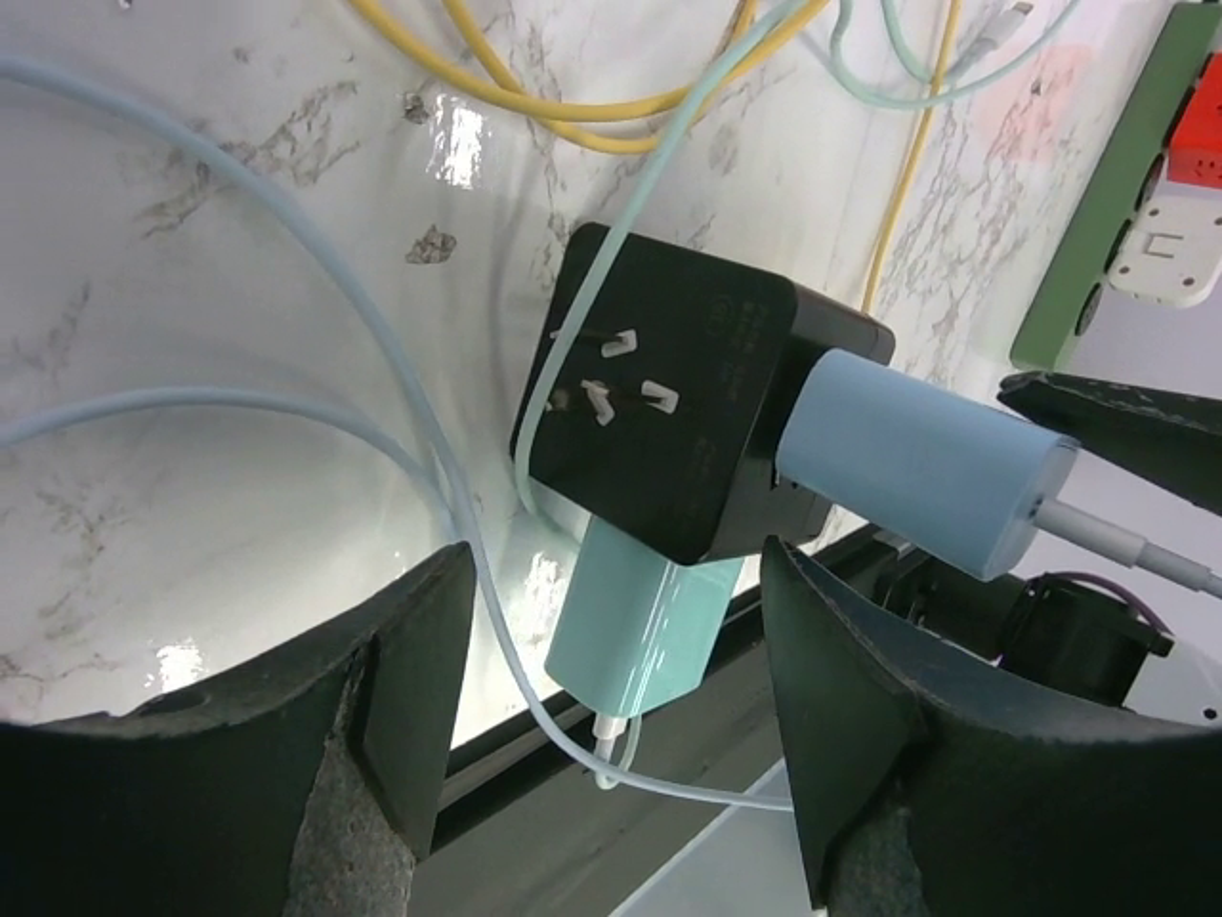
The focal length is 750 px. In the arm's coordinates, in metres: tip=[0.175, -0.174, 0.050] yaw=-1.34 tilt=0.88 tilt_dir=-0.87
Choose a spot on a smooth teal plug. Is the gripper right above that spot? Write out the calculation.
Smooth teal plug: at (642, 616)
Going straight down, the gripper lands at: (474, 477)
Gap right in the image ≈ 0.009 m
Gap up in the image ≈ -0.020 m
Image right, in the arm's axes = (cos(yaw), sin(yaw)) = (cos(-1.34), sin(-1.34)) = (0.229, -0.973)
Image up, in the arm's axes = (-sin(yaw), cos(yaw)) = (0.973, 0.229)
Move = gap right * image right + gap up * image up = 0.009 * (0.229, -0.973) + (-0.020) * (0.973, 0.229) = (-0.017, -0.013) m
Goal = tip + move = (0.175, -0.174) + (-0.017, -0.013) = (0.158, -0.187) m
Distance to move = sqrt((-0.017)^2 + (-0.013)^2) = 0.021 m
Lined up (within 0.02 m)? 0.021 >= 0.02, so no
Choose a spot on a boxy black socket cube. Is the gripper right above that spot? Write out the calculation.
Boxy black socket cube: at (732, 335)
Going straight down, the gripper lands at: (474, 477)
Gap right in the image ≈ 0.027 m
Gap up in the image ≈ 0.040 m
Image right, in the arm's axes = (cos(yaw), sin(yaw)) = (cos(-1.34), sin(-1.34)) = (0.229, -0.973)
Image up, in the arm's axes = (-sin(yaw), cos(yaw)) = (0.973, 0.229)
Move = gap right * image right + gap up * image up = 0.027 * (0.229, -0.973) + 0.040 * (0.973, 0.229) = (0.045, -0.017) m
Goal = tip + move = (0.175, -0.174) + (0.045, -0.017) = (0.220, -0.191) m
Distance to move = sqrt(0.045^2 + (-0.017)^2) = 0.048 m
Lined up (within 0.02 m)? 0.048 >= 0.02, so no
